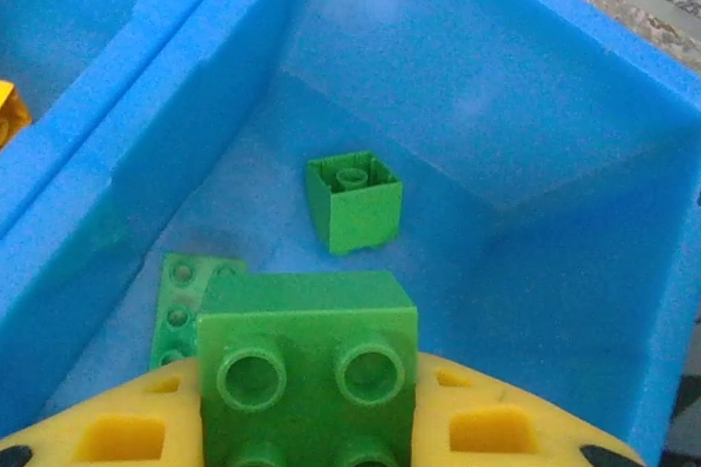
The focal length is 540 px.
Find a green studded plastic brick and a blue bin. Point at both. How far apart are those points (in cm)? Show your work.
Green studded plastic brick: pixel (310, 356), depth: about 7.4 cm
Blue bin: pixel (563, 159), depth: about 20.5 cm
Offset in the image plane: about 10.6 cm
Depth offset = 20.5 - 7.4 = 13.1 cm
Total distance = sqrt(offset in the image plane^2 + depth offset^2) = sqrt(10.6^2 + 13.1^2) = 16.9 cm
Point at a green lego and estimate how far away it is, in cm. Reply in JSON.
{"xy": [187, 273], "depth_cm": 20.1}
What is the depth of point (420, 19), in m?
0.19
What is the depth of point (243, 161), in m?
0.24
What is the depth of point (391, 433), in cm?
7.1
